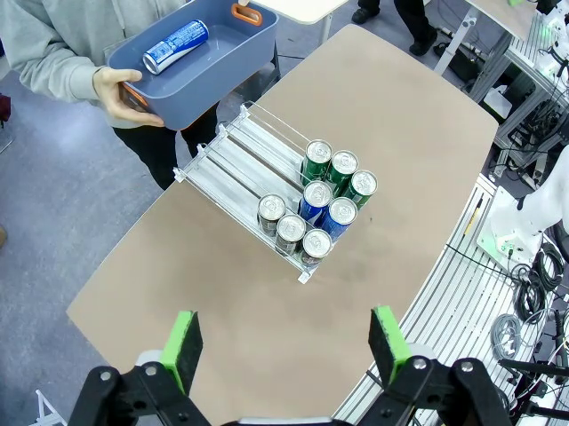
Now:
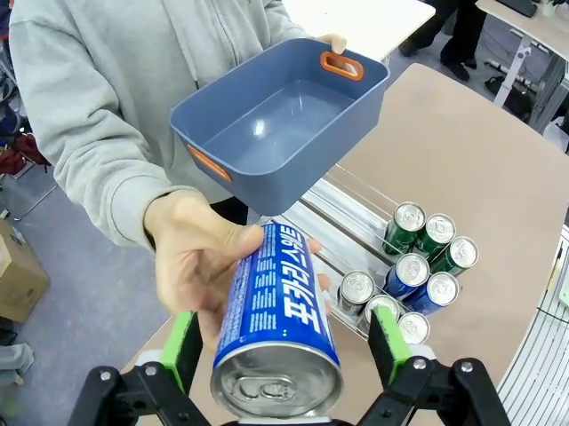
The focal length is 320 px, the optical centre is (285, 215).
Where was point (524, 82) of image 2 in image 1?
[474, 50]
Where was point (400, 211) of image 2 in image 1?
[310, 147]
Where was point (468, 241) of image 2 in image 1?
[370, 174]
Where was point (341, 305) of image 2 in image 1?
[261, 225]
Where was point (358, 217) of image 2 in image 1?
[281, 155]
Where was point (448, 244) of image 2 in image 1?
[351, 175]
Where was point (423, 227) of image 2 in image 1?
[330, 161]
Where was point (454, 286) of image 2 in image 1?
[354, 209]
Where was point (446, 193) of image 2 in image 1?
[363, 138]
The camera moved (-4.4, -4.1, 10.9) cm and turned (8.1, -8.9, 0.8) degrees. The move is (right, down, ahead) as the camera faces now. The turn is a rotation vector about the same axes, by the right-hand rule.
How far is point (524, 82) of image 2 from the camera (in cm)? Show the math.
In image 1: (474, 50)
Lens distortion: too large to triangulate
Depth ≈ 193.3 cm
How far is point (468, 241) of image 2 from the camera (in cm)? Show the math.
In image 1: (370, 174)
Lens distortion: too large to triangulate
Depth ≈ 45.2 cm
